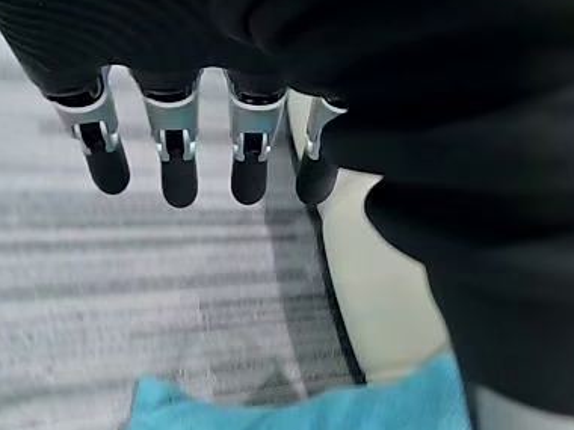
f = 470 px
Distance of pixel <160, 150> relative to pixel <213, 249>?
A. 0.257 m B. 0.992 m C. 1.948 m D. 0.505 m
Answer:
D. 0.505 m
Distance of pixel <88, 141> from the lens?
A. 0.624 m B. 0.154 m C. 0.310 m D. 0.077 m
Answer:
B. 0.154 m
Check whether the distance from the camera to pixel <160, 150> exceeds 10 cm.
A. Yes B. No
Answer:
A. Yes
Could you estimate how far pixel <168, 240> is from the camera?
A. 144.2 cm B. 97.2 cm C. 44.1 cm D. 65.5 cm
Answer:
D. 65.5 cm
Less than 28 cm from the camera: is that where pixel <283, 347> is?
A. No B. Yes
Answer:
A. No
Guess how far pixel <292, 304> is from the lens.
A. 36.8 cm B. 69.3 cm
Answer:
B. 69.3 cm
